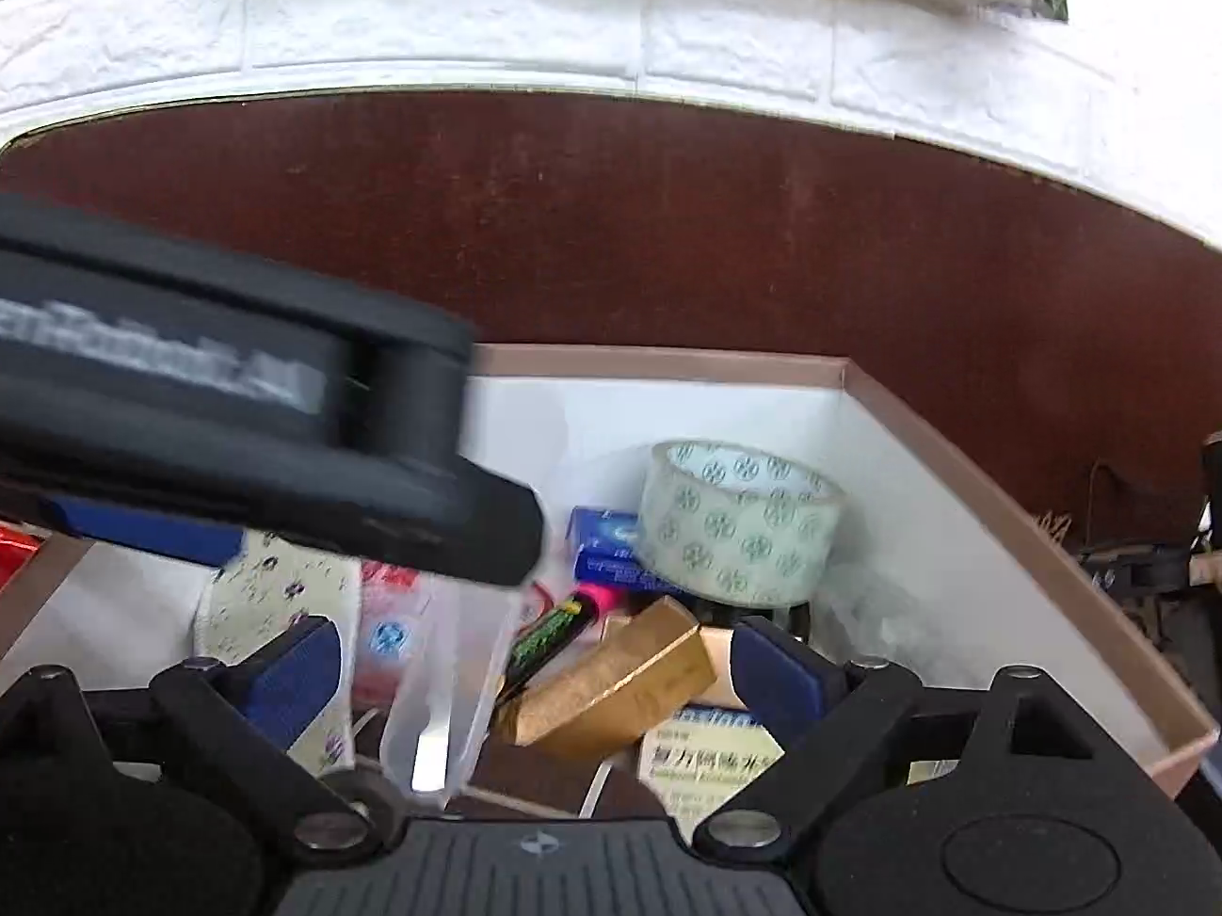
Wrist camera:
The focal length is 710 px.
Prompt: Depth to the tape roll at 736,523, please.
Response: 0.274 meters

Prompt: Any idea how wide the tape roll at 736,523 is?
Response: 0.085 meters

